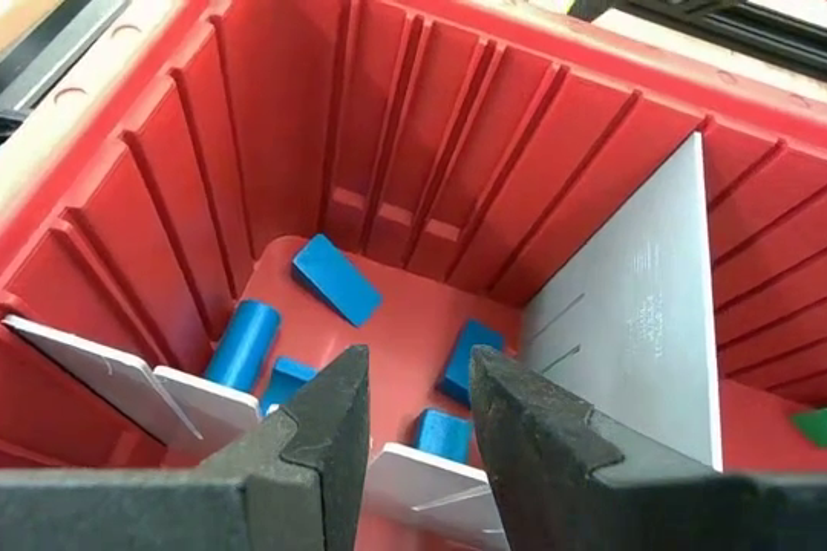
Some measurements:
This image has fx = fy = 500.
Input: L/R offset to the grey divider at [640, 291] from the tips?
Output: right: 10.5 centimetres
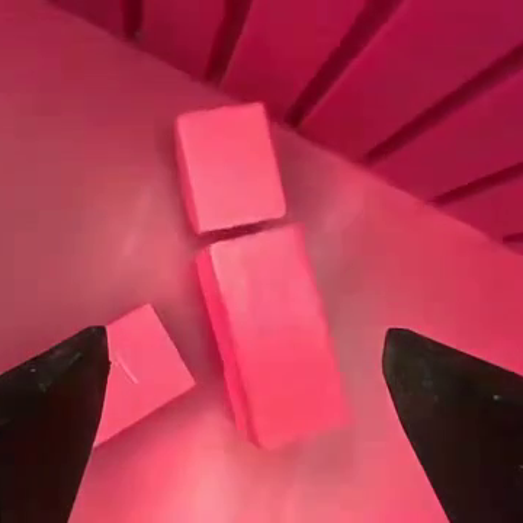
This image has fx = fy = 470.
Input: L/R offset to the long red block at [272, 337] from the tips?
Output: right: 1.1 centimetres
